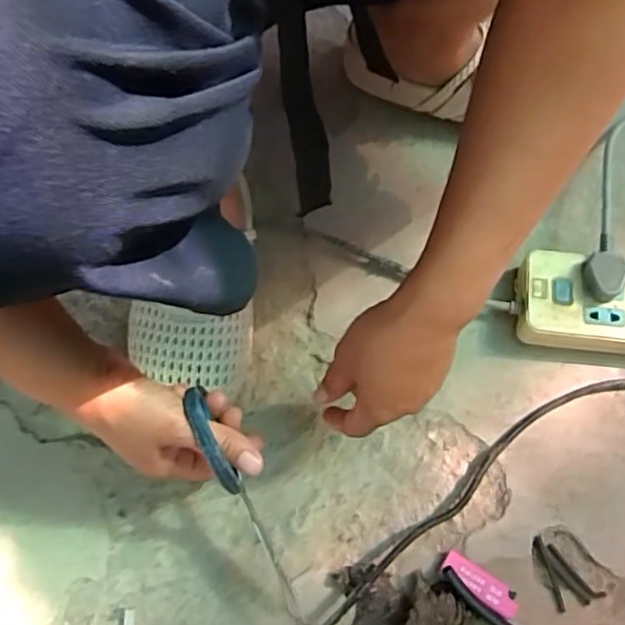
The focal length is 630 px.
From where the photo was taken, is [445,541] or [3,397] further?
[3,397]

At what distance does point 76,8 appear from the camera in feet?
0.472

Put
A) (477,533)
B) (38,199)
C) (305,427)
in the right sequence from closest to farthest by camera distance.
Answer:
(38,199)
(477,533)
(305,427)

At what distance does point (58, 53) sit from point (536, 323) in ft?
1.426

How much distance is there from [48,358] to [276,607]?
0.261 metres

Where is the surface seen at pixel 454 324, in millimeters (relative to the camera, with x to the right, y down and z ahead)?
(82, 7, 353)

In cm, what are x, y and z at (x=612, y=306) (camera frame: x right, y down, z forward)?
(24.8, -0.5, 50.0)

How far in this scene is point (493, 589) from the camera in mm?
460

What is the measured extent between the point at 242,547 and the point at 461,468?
0.187m

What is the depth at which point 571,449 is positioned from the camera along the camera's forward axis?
0.496 metres

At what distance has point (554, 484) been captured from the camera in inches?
19.19

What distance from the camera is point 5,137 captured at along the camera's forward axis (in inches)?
5.79

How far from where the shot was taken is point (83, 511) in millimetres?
524

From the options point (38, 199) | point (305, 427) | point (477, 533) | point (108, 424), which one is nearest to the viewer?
point (38, 199)

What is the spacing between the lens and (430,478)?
1.652 ft

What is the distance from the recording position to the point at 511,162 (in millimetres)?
302

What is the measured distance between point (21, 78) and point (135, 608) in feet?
1.516

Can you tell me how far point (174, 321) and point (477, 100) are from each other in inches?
12.11

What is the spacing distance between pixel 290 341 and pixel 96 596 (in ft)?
0.835

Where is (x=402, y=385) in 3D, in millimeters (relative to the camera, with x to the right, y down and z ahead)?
(56, 46, 386)

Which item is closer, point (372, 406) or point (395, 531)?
point (372, 406)

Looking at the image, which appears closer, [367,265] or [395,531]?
[395,531]

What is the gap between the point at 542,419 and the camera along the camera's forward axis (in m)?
0.503
